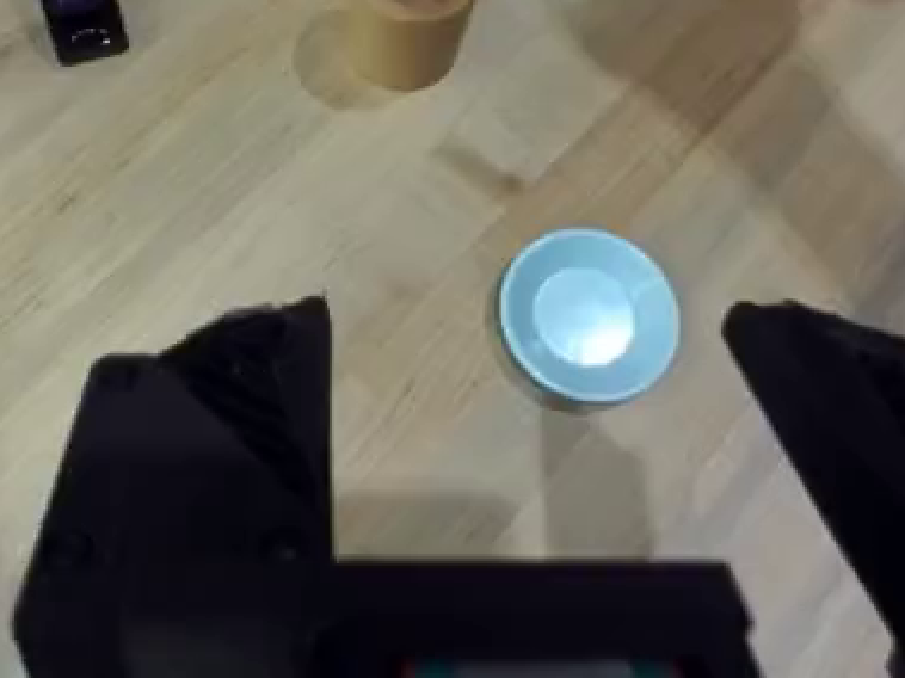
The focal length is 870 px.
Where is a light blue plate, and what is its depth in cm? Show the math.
Pixel: (586, 294)
Edges: (500, 316), (679, 316)
Apparent span = 679 - 500 = 179 px
True span: about 8.0 cm
Distance from the camera = focal length * true span / apparent span = 870 * 8.0 / 179 = 38.9 cm
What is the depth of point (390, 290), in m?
0.391
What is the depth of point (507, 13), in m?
0.448
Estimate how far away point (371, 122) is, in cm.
42.1
